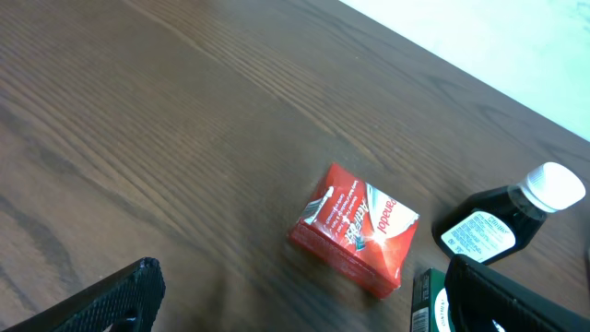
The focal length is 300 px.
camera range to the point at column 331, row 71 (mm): 405
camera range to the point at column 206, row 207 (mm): 232
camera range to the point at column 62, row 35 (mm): 301
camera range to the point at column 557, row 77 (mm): 480
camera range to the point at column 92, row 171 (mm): 222
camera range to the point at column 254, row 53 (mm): 379
